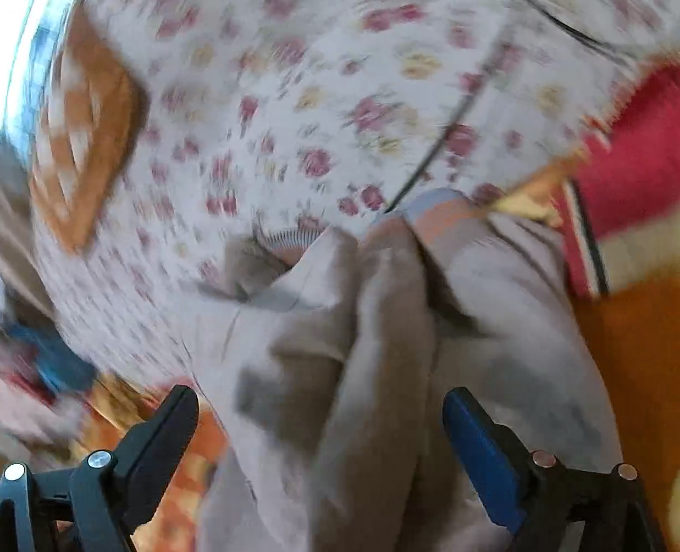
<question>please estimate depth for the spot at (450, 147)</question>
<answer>Roughly 9.1 inches.</answer>
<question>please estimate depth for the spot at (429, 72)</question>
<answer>Roughly 8.3 inches.</answer>
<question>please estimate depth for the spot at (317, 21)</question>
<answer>Roughly 9.4 inches.</answer>
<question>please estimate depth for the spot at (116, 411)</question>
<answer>Roughly 23.1 inches.</answer>
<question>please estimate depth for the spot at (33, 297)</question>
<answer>Roughly 28.8 inches.</answer>
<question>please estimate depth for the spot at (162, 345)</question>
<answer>Roughly 20.3 inches.</answer>
